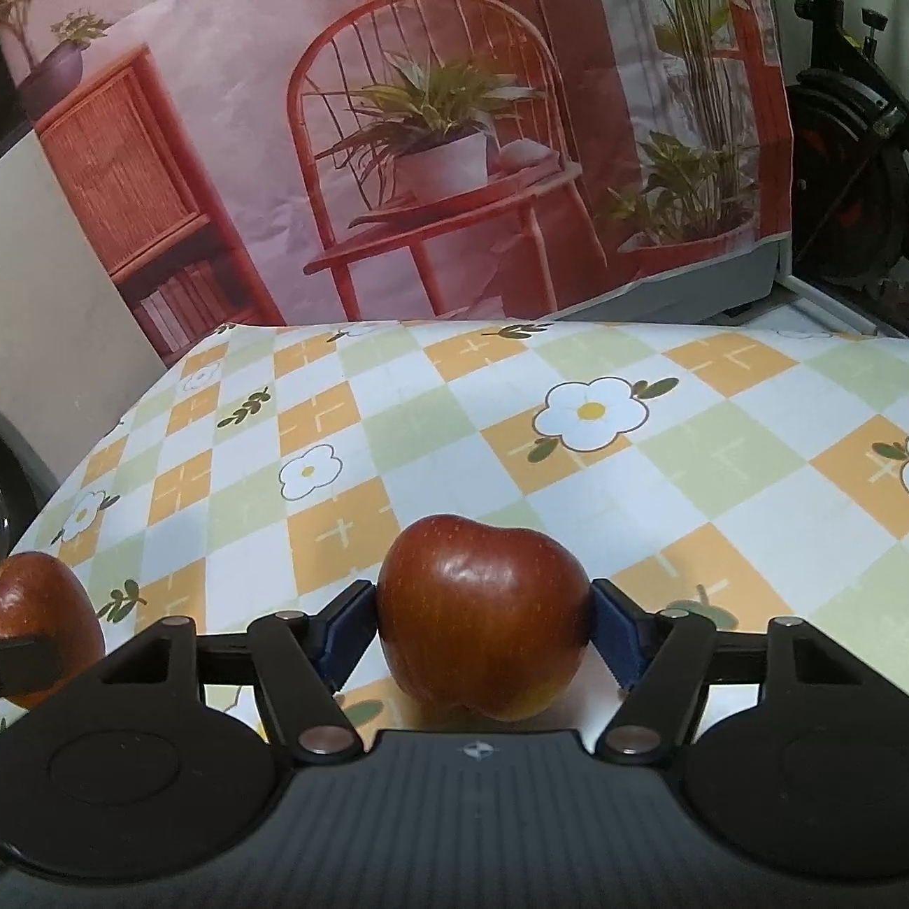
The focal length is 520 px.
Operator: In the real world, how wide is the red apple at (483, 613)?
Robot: 0.054 m
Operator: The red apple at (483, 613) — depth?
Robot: 0.115 m
